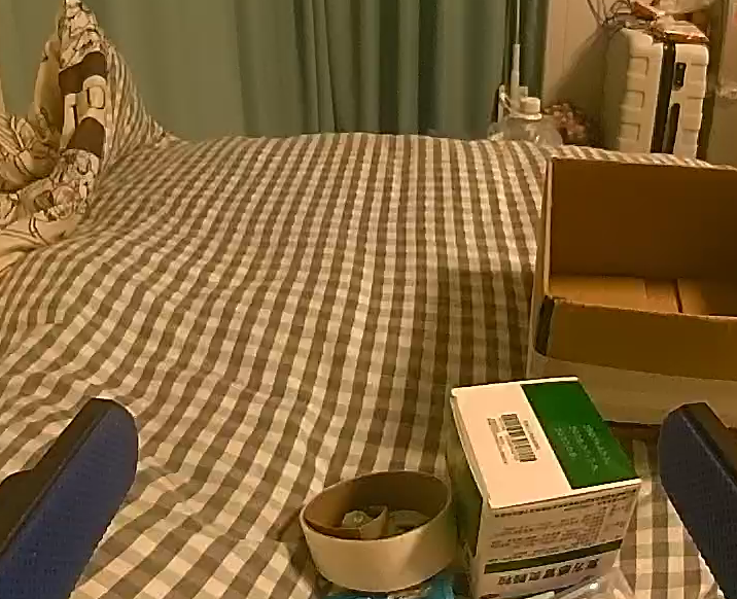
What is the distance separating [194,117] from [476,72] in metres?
1.199

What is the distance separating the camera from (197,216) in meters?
0.633

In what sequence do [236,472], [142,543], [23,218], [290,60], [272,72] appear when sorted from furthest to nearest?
[290,60] > [272,72] > [23,218] > [236,472] > [142,543]

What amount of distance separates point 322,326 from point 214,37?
4.048ft

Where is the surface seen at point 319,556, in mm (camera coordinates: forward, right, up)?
(308, -26, -133)

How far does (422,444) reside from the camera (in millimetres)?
402

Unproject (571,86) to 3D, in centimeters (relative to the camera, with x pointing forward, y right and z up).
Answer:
(214.6, 74.4, 76.8)

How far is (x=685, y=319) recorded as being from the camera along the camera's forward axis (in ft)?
1.042

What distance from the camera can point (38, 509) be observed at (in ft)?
0.257

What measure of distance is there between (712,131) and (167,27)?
1613 millimetres

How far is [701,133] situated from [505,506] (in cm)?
191.3

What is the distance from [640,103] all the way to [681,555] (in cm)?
172.1

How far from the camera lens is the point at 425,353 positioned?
0.463 meters

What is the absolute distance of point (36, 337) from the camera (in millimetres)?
406

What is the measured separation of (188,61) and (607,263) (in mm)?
1200

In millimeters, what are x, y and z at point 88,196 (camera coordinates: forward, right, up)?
(563, -270, 93)

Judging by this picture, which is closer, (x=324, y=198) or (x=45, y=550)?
(x=45, y=550)

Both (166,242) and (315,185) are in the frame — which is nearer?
(166,242)

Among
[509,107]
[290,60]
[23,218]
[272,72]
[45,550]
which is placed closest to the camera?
[45,550]

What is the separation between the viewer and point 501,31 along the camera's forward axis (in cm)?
213.2

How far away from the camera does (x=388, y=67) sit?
7.427ft

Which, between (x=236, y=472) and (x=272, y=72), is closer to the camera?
(x=236, y=472)

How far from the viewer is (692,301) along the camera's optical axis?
1.576 feet
